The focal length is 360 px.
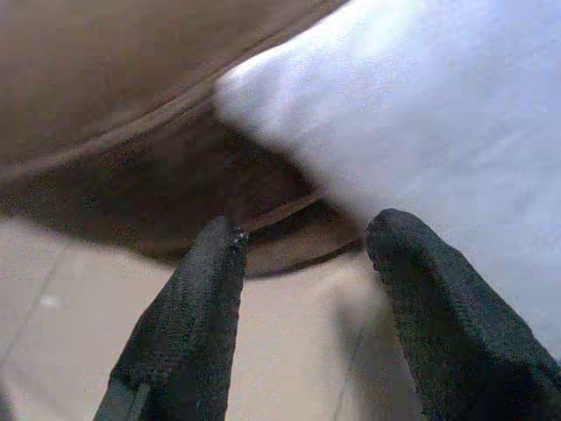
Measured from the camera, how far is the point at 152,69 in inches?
6.23

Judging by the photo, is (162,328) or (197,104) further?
(197,104)

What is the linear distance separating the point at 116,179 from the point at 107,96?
0.045 m

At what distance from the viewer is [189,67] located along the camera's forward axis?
156mm

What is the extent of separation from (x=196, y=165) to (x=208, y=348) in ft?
0.434

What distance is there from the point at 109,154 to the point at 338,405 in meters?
0.366

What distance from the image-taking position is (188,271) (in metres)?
0.072

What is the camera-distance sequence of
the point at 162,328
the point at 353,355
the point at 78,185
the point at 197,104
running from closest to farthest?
the point at 162,328
the point at 197,104
the point at 78,185
the point at 353,355

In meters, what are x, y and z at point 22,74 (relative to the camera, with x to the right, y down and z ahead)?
(-0.131, -0.068, 0.179)

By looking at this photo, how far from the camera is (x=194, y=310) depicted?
0.064m

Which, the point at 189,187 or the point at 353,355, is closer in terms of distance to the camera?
the point at 189,187

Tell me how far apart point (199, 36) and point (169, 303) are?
0.127m

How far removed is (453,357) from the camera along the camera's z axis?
65 millimetres

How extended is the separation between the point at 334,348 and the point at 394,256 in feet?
1.215

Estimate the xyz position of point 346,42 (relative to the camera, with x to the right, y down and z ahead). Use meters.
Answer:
(0.025, -0.066, 0.141)

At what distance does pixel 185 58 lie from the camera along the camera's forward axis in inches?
6.12

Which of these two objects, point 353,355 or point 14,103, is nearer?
point 14,103

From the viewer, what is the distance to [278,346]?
44.5 cm

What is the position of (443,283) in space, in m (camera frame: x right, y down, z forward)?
(0.030, 0.014, 0.068)

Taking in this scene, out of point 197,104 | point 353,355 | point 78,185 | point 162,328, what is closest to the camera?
point 162,328

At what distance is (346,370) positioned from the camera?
0.412m

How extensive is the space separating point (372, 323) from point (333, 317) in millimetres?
46

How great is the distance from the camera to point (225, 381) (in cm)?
7.7
